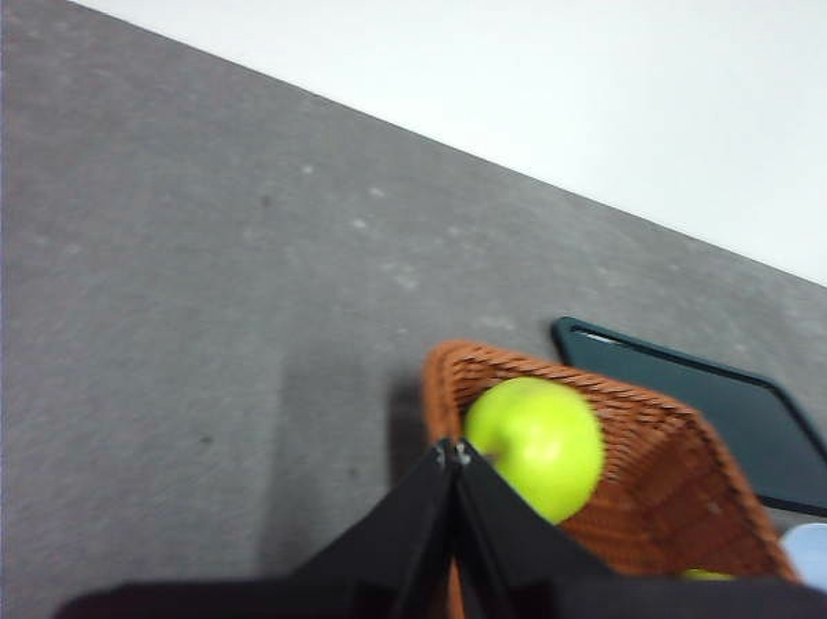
With respect to the basket seen at x=650, y=471, the fingertips show up on the left side of the frame.
The green apple is, relative to the gripper in this image, on the right.
